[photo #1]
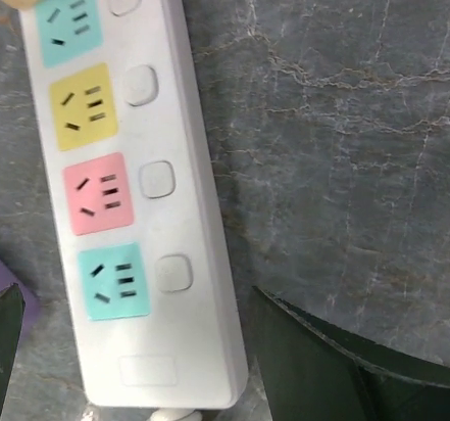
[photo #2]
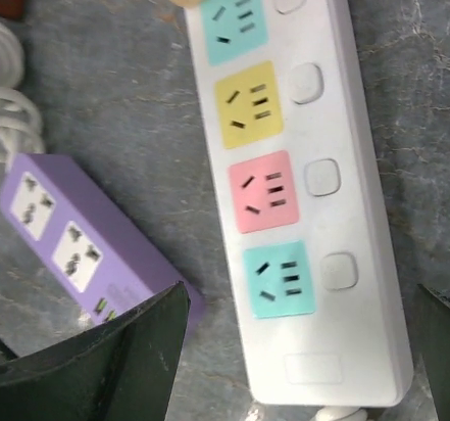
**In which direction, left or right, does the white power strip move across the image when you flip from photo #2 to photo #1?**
left

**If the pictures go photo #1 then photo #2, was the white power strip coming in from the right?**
no

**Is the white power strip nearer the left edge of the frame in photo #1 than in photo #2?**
yes

